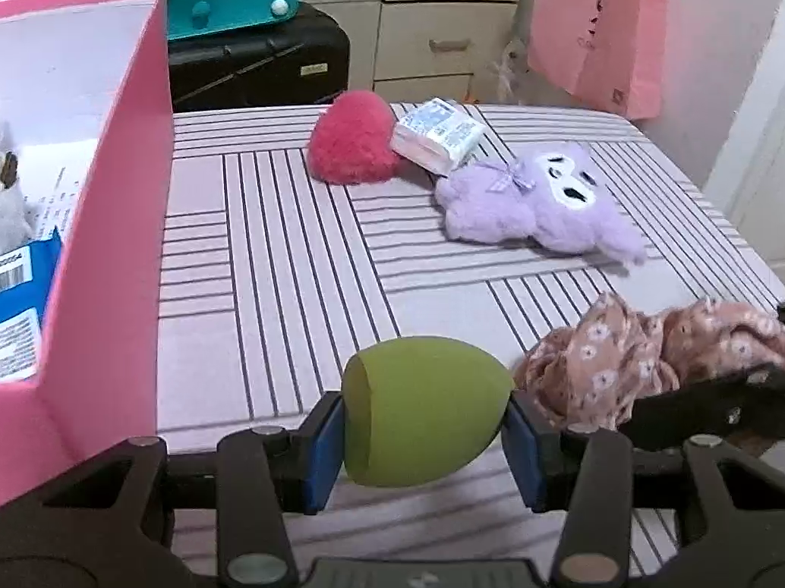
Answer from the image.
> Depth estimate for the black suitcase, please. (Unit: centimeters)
85.2
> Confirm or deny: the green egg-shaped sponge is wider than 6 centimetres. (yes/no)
no
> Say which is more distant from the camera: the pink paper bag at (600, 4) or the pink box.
pink paper bag
